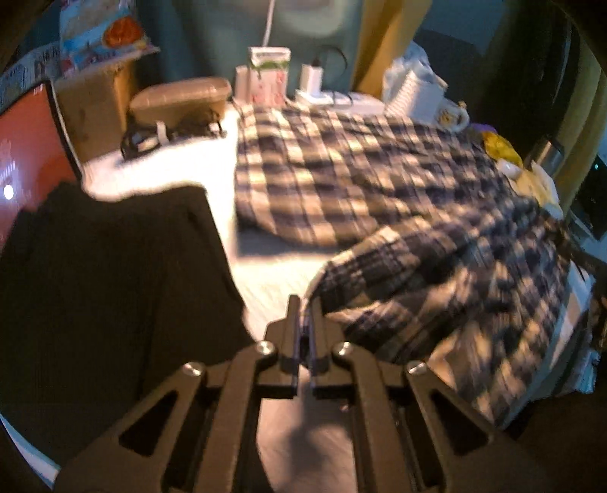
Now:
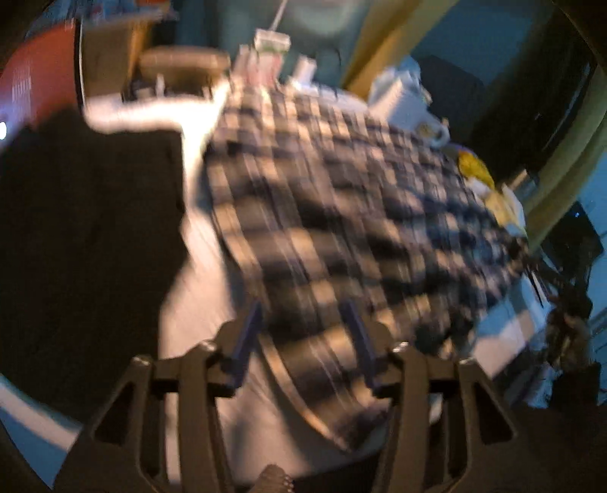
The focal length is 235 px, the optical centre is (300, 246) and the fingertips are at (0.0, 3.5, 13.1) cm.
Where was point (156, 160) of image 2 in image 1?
[181, 224]
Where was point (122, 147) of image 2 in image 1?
[138, 213]
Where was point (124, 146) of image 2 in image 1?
[140, 212]
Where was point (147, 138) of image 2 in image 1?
[163, 199]
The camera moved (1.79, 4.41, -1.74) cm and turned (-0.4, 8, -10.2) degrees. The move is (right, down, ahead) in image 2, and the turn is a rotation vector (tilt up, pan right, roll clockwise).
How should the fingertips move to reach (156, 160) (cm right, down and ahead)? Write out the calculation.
Match in image 1: (181, 224)
Lens distortion: too large to triangulate
Estimated depth ~ 15.4 cm
Right of the camera ~ -11.7 cm
Down from the camera ~ -6.9 cm
Offset = (right, down, depth) - fingertips = (-11.7, -6.9, 15.4) - (0.0, 3.5, 13.1) = (-11.7, -10.4, 2.3) cm
Between the fingers? no
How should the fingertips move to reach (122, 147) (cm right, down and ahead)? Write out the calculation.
Match in image 1: (138, 213)
Lens distortion: too large to triangulate
Estimated depth ~ 14.4 cm
Right of the camera ~ -15.2 cm
Down from the camera ~ -8.5 cm
Offset = (right, down, depth) - fingertips = (-15.2, -8.5, 14.4) - (0.0, 3.5, 13.1) = (-15.2, -12.0, 1.3) cm
Between the fingers? no
